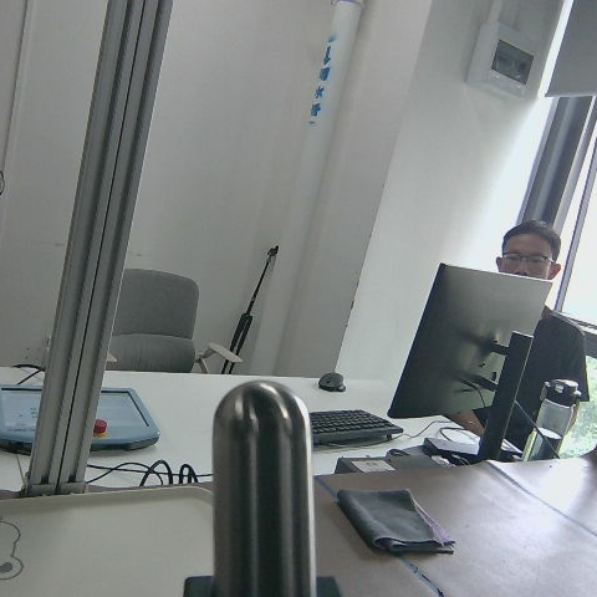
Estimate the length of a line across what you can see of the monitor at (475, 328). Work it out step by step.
True size ≈ 31.5 cm
Opposite edges: (449, 412), (493, 272)
Size in the image = √((493 - 449)² + (412 - 272)²) = 147 px
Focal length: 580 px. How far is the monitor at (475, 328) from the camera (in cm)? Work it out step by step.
Distance from the camera = focal length · true size / size in the image = 580 · 31.5 / 147 = 124.3 cm
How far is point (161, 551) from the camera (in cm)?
62.9
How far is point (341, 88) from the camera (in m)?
2.572
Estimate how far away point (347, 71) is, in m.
2.560
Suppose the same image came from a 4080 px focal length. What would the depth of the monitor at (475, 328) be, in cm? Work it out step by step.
Distance from the camera = focal length · true size / size in the image = 4080 · 31.5 / 147 = 874.3 cm
